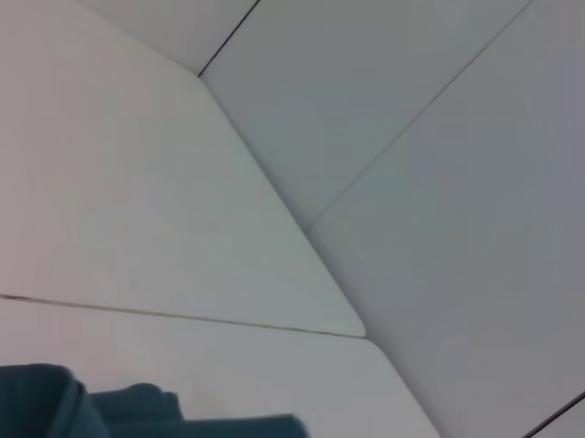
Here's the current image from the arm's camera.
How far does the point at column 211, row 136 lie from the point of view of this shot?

It's 84.2 centimeters away.

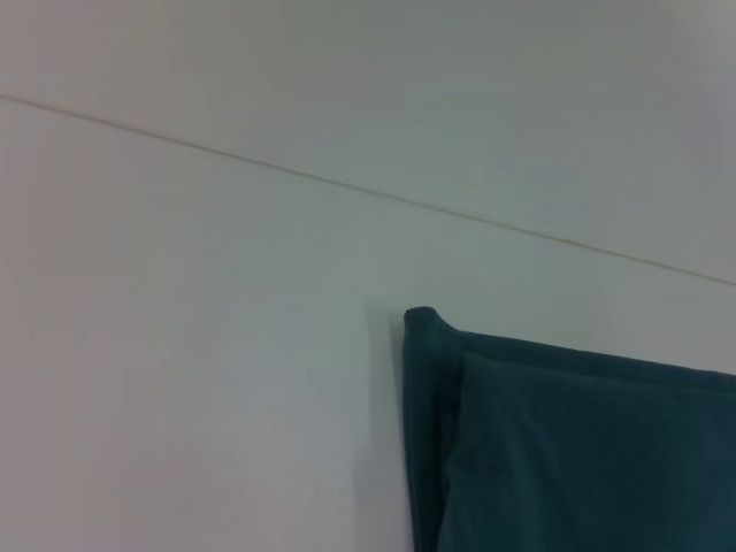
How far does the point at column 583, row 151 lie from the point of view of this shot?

It's 44.3 centimeters away.

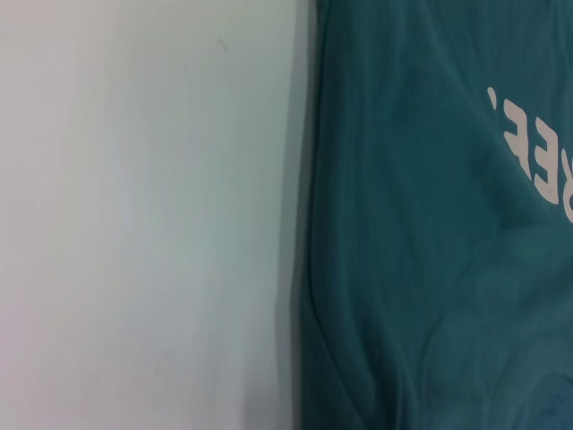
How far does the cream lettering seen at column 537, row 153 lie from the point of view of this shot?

It's 35.5 centimeters away.

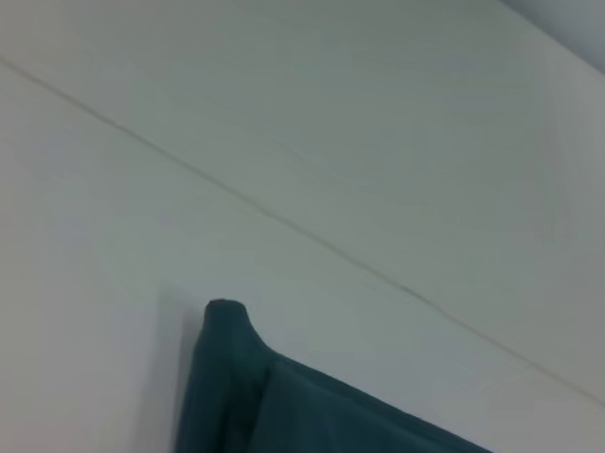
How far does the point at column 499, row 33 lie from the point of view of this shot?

It's 81.8 centimeters away.

